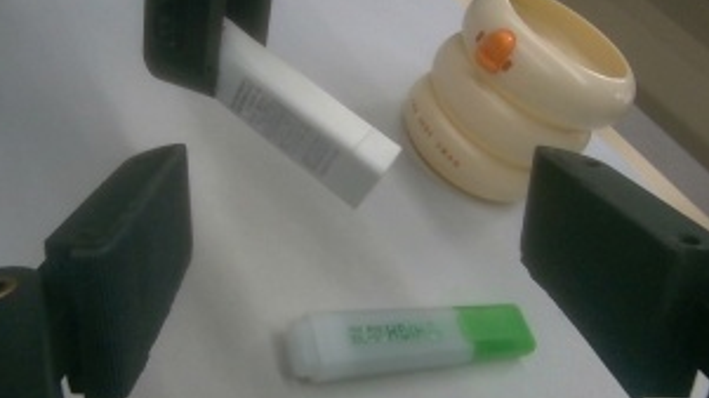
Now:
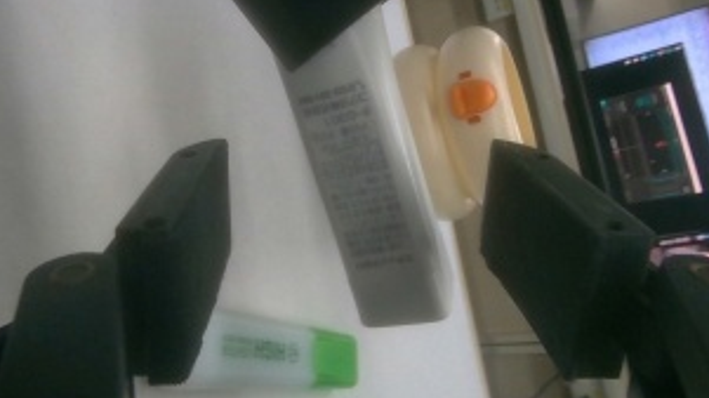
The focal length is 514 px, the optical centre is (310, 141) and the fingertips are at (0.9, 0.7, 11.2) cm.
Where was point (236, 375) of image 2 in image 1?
[376, 357]
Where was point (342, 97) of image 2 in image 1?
[244, 92]
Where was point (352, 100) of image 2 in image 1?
[248, 90]
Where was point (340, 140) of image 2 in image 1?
[261, 114]
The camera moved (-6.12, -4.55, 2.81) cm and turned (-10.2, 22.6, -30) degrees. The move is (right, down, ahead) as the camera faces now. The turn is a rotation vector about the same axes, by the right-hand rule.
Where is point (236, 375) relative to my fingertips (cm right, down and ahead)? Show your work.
Same point in image 1: (376, 357)
Lens distortion: small
Without the rotation = (376, 357) rotated by (10.2, -22.6, 30) degrees = (84, 220)
Disparity in y = 220 - 375 = -155 px
Pixels from centre = 220 - 141 = 79 px
Depth = (focal length * move down - pixels from centre * move ahead) / disparity = (514 * (-4.55) - 79 * 2.81) / (-155) = (-2338.7 - 221.99) / (-155) = -2560.69 / (-155) = 16.5 cm
Right of the camera = (x - centre x) * depth / focal length = (236 - 310) * 16.5 / 514 = -2.4 cm
Down from the camera = (y - centre y) * depth / focal length = (375 - 141) * 16.5 / 514 = 7.5 cm
From the fingertips = (right, down, depth) - fingertips = (-2.4, 7.5, 16.5) - (0.9, 0.7, 11.2) = (-3.3, 6.8, 5.3) cm
Would closing now pinch that exact spot? no
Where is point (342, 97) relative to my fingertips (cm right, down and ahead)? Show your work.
Same point in image 1: (244, 92)
Lens distortion: small
Without the rotation = (244, 92) rotated by (10.2, -22.6, 30) degrees = (85, -102)
Disparity in x = 85 - 342 = -257 px
Pixels from centre = 85 - 310 = -225 px
Depth = (focal length * move right - pixels from centre * move ahead) / disparity = (514 * (-6.12) - (-225) * 2.81) / (-257) = (-3145.68 - (-632.25)) / (-257) = -2513.43 / (-257) = 9.8 cm
Right of the camera = (x - centre x) * depth / focal length = (342 - 310) * 9.8 / 514 = 0.6 cm
Down from the camera = (y - centre y) * depth / focal length = (97 - 141) * 9.8 / 514 = -0.8 cm
From the fingertips = (right, down, depth) - fingertips = (0.6, -0.8, 9.8) - (0.9, 0.7, 11.2) = (-0.3, -1.5, -1.4) cm
Would closing now pinch that exact spot? no
